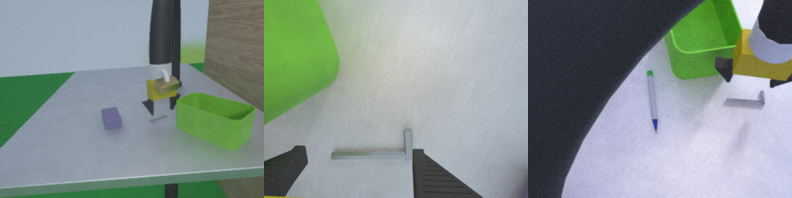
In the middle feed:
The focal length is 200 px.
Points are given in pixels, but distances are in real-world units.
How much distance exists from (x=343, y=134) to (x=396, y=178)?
0.063m

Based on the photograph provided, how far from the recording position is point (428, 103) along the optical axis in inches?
6.15

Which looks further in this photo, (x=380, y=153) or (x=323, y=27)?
(x=380, y=153)

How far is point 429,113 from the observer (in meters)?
0.158

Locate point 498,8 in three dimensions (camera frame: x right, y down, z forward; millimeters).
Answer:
(69, -61, 133)

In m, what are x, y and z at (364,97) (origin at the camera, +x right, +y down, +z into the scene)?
(-0.025, -0.001, 0.158)

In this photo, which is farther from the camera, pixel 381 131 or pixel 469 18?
pixel 381 131

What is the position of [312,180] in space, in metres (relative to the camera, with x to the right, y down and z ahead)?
(-0.078, 0.076, 0.186)

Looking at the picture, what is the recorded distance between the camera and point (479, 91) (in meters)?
0.151

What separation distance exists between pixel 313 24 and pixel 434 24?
80mm

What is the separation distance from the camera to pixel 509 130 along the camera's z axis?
0.520 feet

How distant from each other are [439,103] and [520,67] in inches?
2.48

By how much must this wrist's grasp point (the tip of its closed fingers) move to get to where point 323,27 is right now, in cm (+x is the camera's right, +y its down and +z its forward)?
(-2.5, -8.7, 0.4)

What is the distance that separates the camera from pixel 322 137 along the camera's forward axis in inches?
6.74

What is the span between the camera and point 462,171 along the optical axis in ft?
0.566

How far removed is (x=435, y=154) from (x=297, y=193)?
0.138 metres

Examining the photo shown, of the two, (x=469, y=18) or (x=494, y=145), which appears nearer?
(x=469, y=18)

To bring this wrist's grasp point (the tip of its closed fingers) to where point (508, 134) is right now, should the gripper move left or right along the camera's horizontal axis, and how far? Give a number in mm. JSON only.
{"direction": "right", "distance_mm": 115}

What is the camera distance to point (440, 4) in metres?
0.135

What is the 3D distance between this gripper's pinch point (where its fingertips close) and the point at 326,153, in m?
0.060

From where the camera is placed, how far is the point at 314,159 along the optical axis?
0.179 meters

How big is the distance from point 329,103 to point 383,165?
7.1 cm

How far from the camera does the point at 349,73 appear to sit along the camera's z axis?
0.153 m

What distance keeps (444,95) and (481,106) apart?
1.17 inches
